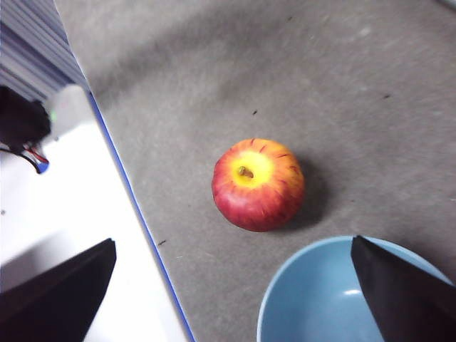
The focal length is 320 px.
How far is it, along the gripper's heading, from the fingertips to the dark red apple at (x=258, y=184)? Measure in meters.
0.110m more.
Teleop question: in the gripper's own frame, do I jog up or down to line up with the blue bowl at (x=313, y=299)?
The gripper should go down.
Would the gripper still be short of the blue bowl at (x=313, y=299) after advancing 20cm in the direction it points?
No
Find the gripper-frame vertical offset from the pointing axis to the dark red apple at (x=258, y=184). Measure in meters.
It's 0.022m down.
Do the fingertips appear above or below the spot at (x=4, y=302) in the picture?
The fingertips appear above the spot at (x=4, y=302) in the picture.
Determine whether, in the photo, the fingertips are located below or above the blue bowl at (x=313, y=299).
In the photo, the fingertips are above the blue bowl at (x=313, y=299).
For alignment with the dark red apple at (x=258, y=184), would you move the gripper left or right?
Right, judging by the image.
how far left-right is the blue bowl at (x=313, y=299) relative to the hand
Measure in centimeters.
5.7cm right, roughly.
